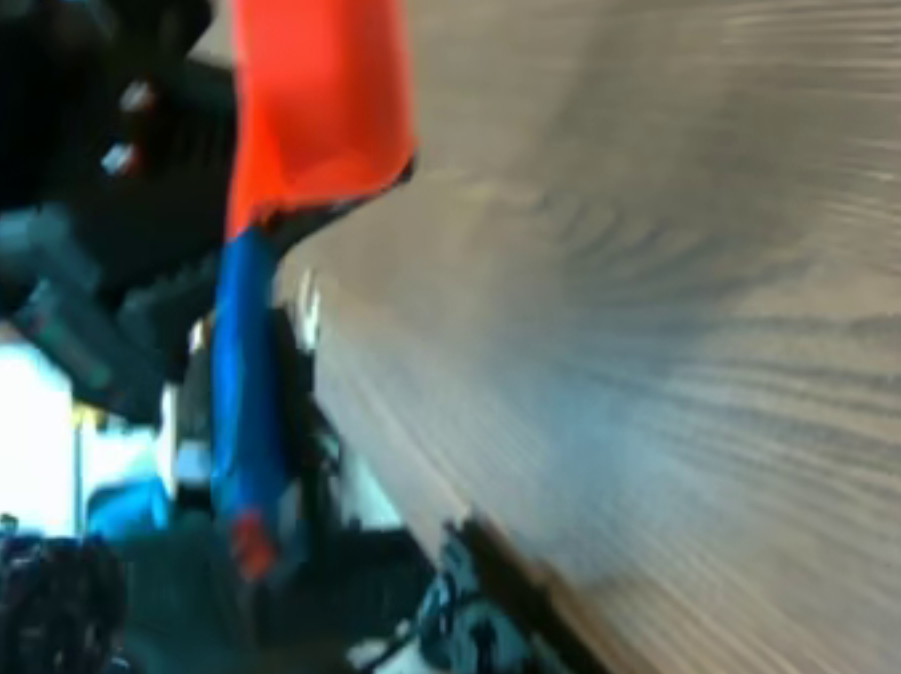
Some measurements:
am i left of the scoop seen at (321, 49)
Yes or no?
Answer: No
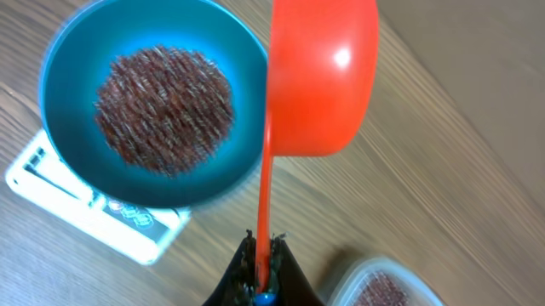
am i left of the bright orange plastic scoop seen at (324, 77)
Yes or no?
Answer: Yes
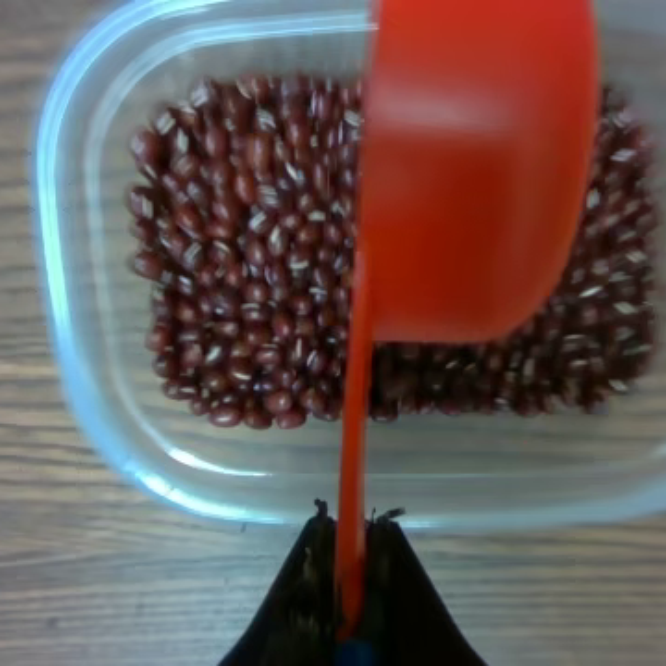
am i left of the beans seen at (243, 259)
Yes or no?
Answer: No
